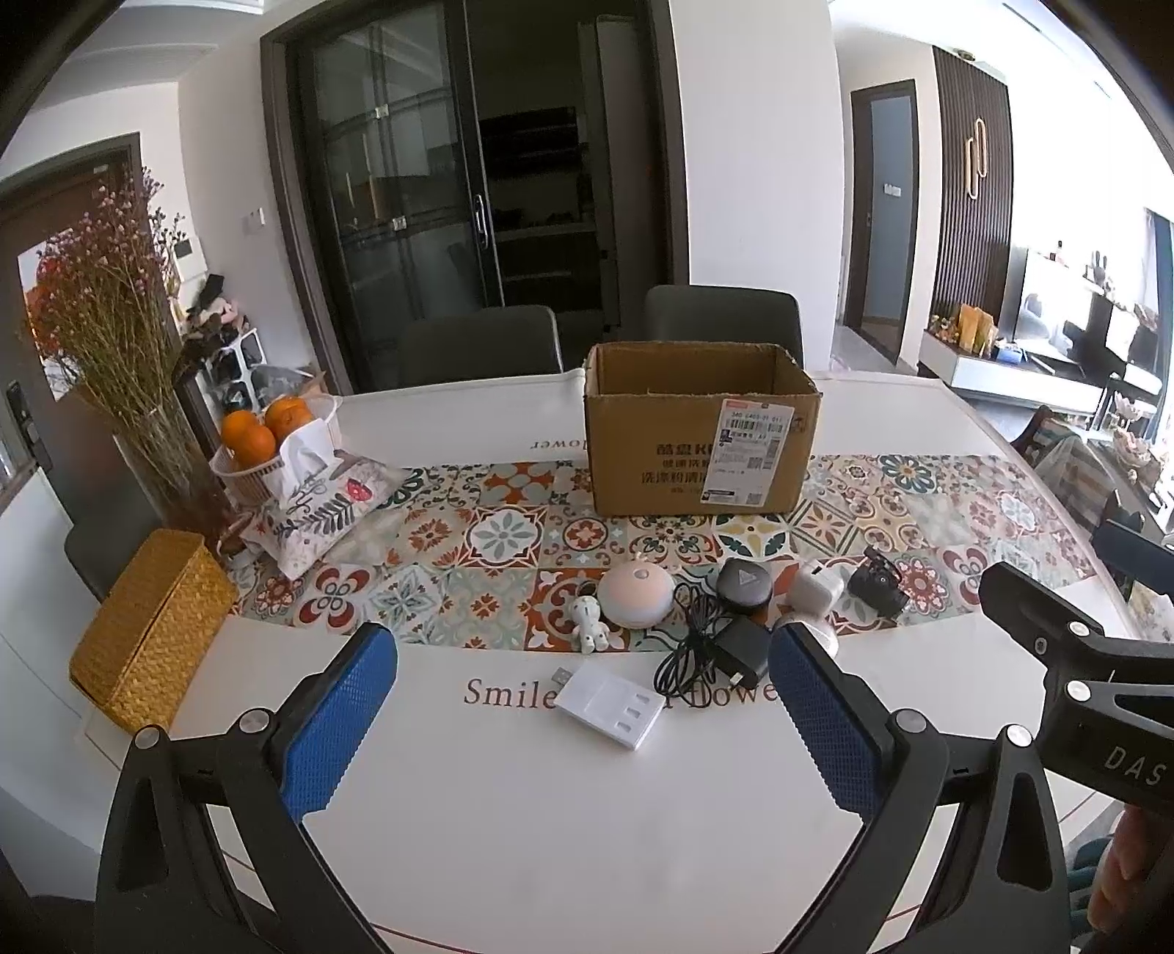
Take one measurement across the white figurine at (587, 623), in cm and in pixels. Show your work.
True size ≈ 4.9 cm
Edges: (577, 597), (597, 650)
Apparent size = √((597 - 577)² + (650 - 597)²) = 57 px
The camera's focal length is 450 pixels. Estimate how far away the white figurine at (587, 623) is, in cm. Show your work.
Depth = focal length · true size / apparent size = 450 · 4.9 / 57 = 38.7 cm
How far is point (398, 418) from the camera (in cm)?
76.1
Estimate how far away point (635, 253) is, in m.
1.582
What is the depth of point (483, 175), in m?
1.301
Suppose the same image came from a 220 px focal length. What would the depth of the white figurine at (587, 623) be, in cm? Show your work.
Depth = focal length · true size / apparent size = 220 · 4.9 / 57 = 18.9 cm
